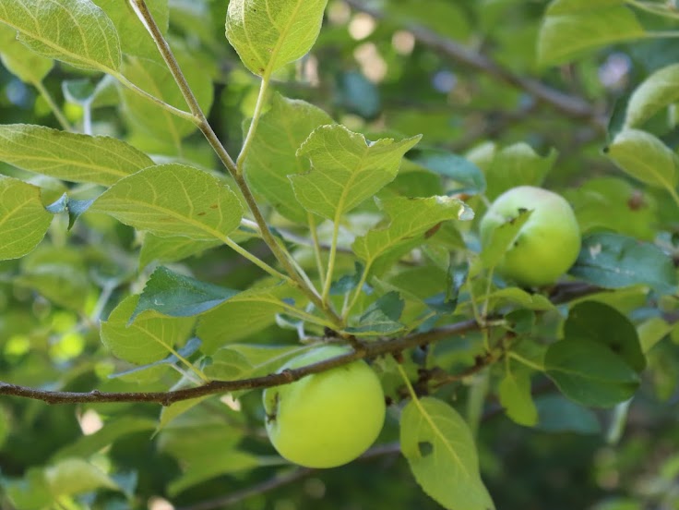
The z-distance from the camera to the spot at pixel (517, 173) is 729 mm.
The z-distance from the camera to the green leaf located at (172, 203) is 558 mm.
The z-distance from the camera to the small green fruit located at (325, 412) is 599 mm.
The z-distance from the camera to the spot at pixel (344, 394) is 604 mm.
